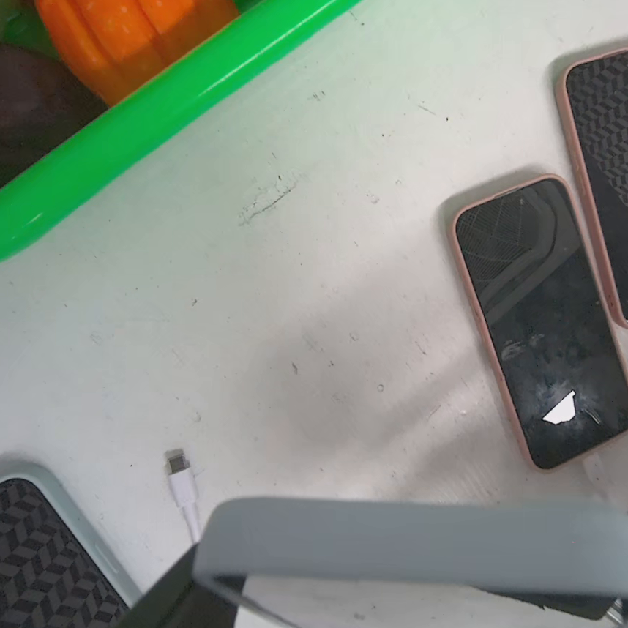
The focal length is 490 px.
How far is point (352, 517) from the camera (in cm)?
6.7
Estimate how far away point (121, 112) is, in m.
0.162
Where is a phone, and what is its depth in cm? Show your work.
Location: (517, 238)
Opposite edges: (501, 193), (589, 451)
Size in the image = sqrt((589 - 501)**2 + (451 - 193)**2) = 273 px
Real size ~ 14.9 cm
Distance = focal length * real size / size in the image = 490 * 14.9 / 273 = 26.7 cm
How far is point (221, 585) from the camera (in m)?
0.073
